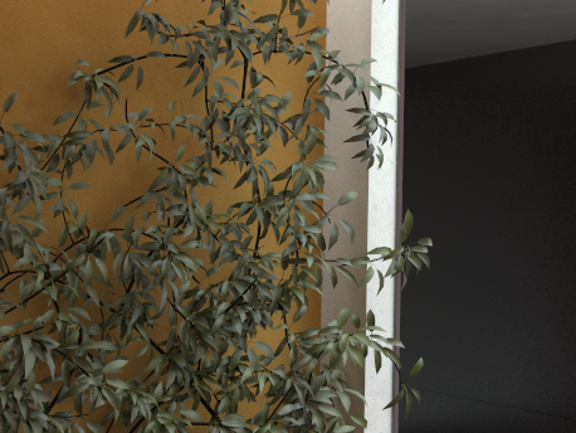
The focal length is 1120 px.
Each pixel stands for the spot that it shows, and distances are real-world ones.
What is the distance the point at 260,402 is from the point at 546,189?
403 cm

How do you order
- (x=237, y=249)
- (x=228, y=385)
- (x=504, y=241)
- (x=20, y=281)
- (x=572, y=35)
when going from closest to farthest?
(x=20, y=281)
(x=228, y=385)
(x=237, y=249)
(x=572, y=35)
(x=504, y=241)

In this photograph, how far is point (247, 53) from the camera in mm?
3250

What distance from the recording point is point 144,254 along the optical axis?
3.20 m

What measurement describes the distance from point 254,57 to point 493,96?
4259 millimetres

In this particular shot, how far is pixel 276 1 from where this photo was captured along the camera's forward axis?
147 inches

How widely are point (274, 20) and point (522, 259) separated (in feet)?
13.5

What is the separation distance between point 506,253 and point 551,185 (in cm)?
60

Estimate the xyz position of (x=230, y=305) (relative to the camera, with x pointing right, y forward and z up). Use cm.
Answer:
(-17, 326, -26)

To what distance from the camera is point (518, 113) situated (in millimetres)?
7460

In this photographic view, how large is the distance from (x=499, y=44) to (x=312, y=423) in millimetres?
4551

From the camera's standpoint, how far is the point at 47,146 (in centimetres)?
312

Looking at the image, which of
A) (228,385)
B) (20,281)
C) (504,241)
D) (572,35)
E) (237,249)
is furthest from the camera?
(504,241)

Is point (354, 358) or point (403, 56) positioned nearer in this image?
point (354, 358)

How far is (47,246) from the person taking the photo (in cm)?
328

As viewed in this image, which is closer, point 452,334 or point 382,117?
point 382,117

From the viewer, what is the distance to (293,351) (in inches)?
136

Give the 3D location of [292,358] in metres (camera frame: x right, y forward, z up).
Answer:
(0.01, 3.43, -0.44)

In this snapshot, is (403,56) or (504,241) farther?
(504,241)

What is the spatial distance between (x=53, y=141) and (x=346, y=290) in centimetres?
114

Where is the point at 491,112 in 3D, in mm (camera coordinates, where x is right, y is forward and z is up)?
(1396, 7673, 713)

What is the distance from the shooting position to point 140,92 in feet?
11.3

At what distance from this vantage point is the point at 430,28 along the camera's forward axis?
678 centimetres
